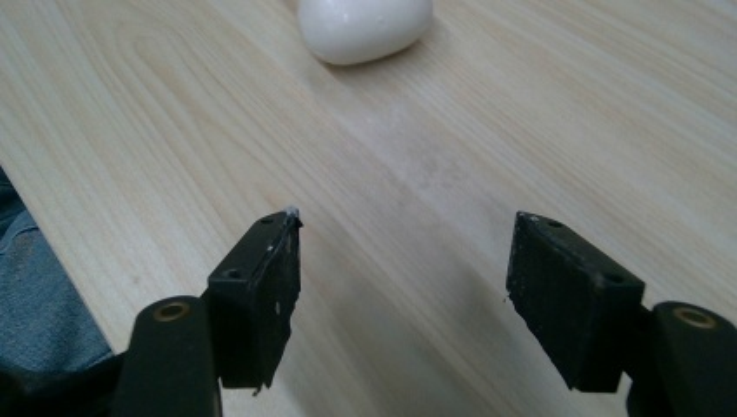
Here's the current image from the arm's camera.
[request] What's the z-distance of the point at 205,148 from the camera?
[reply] roughly 14.7 cm
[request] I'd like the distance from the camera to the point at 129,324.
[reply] roughly 12.5 cm
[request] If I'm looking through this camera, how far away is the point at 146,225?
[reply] roughly 13.7 cm
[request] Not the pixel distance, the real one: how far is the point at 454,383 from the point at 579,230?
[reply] roughly 6.8 cm
